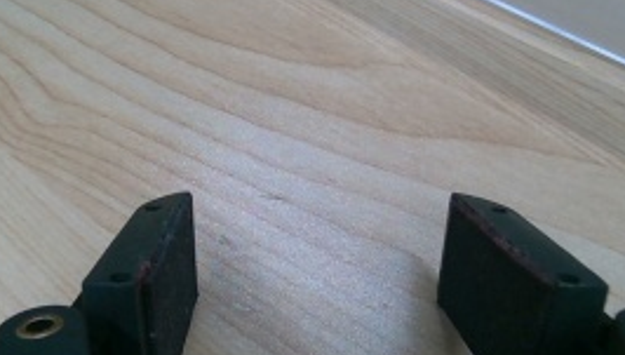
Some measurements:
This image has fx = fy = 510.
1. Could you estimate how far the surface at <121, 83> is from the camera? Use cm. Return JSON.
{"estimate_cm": 14.0}
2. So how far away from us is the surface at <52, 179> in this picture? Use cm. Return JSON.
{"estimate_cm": 12.3}
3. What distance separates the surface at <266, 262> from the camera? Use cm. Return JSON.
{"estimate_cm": 11.4}
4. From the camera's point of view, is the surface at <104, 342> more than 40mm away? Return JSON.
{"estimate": true}
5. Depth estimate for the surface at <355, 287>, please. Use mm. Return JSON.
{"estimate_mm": 112}
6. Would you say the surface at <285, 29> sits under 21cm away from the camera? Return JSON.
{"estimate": true}
